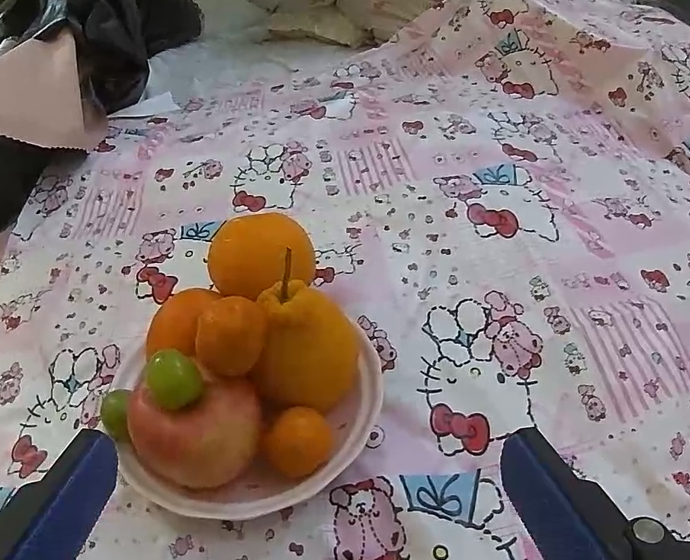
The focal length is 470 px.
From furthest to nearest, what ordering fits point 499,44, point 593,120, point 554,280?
point 499,44 > point 593,120 > point 554,280

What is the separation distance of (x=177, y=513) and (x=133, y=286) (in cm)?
24.3

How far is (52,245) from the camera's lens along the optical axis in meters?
0.482

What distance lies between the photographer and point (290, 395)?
279 mm

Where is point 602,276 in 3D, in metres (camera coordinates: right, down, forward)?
(0.223, -0.005, 0.363)

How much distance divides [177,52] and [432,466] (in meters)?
1.373

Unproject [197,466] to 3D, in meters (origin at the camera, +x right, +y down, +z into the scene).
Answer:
(-0.080, 0.102, 0.234)

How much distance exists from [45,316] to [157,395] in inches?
10.12

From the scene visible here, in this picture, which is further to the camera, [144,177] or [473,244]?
[144,177]

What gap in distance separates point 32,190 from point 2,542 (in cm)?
61.9

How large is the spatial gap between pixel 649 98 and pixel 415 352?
20.04 inches

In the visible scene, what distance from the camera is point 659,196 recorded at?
43.9 cm

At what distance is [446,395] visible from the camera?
1.048 feet

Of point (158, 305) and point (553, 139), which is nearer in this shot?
point (158, 305)

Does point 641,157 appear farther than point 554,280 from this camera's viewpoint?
Yes

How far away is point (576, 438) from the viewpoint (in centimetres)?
27.1

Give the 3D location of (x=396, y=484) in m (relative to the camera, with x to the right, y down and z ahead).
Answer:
(0.033, 0.123, 0.263)

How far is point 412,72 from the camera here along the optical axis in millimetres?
784

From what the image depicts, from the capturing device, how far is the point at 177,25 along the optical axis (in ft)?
4.129

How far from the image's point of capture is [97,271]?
1.452 ft

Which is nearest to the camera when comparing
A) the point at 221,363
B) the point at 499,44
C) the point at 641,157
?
the point at 221,363

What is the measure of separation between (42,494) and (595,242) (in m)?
0.443

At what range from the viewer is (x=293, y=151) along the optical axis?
587 millimetres
